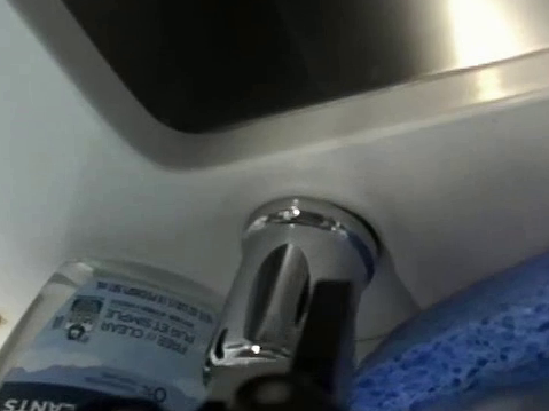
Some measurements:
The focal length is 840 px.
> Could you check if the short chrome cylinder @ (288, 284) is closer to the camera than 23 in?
Yes
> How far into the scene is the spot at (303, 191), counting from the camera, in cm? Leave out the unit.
27.5
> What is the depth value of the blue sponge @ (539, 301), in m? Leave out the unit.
0.209
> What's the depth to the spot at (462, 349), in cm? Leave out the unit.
22.9
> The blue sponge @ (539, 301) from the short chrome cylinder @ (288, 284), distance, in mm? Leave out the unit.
82
